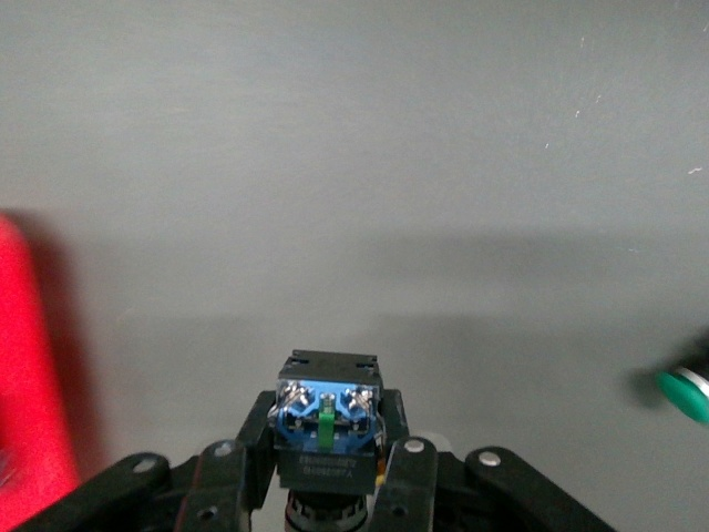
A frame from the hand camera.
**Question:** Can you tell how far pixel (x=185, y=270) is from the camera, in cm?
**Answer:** 29.0 cm

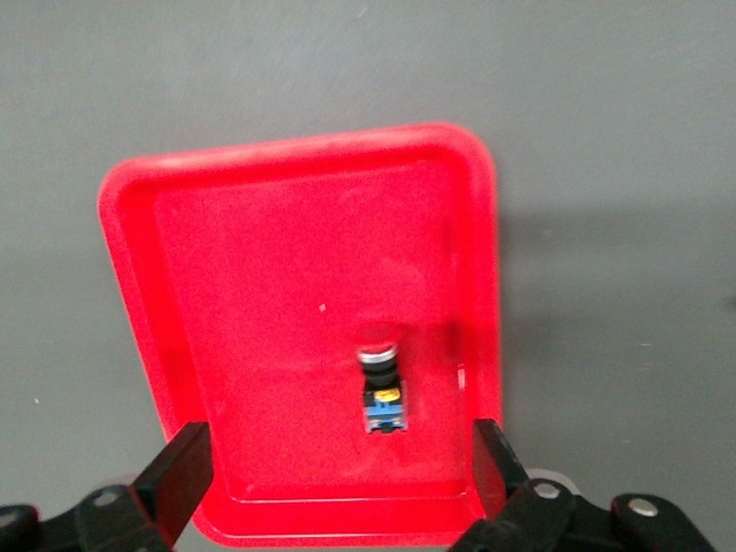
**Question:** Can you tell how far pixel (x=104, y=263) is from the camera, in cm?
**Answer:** 34.6 cm

